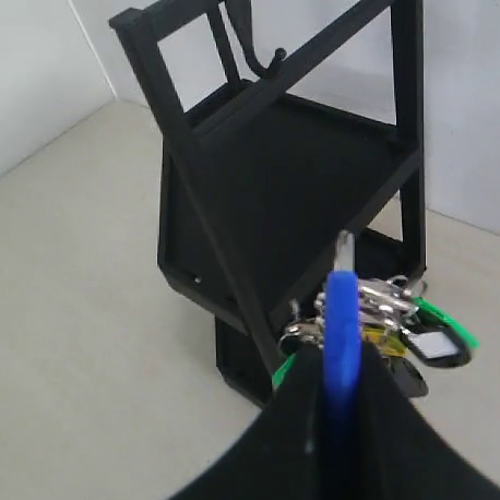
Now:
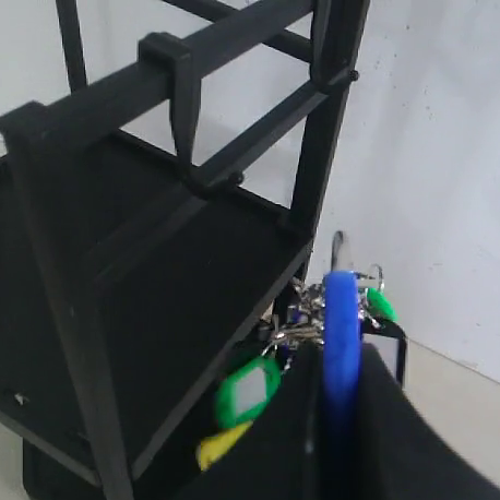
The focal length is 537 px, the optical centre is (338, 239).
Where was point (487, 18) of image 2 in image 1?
out of view
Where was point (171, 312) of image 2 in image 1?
[299, 214]
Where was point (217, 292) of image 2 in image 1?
[335, 197]
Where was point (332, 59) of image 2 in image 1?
out of view
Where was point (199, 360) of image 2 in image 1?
[318, 246]
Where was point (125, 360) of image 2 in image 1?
[264, 249]
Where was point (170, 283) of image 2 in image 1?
[299, 193]
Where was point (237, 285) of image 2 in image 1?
[351, 191]
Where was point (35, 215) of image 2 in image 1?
[144, 85]
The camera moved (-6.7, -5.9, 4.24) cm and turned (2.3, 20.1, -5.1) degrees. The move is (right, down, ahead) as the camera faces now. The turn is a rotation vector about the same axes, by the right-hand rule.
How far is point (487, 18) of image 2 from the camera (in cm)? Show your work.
Match in image 1: out of view, so can't triangulate
Depth ~ 36.0 cm
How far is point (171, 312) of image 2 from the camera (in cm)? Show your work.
Match in image 1: (299, 214)
Lens distortion: small
Corrected for the turn = (299, 214) rotated by (-2.3, -20.1, 5.1) degrees = (98, 222)
Disparity in y = 222 - 312 = -90 px
Pixels from centre = 222 - 239 = -17 px
Depth = (focal length * move down - pixels from centre * move ahead) / disparity = (537 * (-5.9) - (-17) * 4.24) / (-90) = (-3168.3 - (-72.08)) / (-90) = -3096.22 / (-90) = 34.4 cm
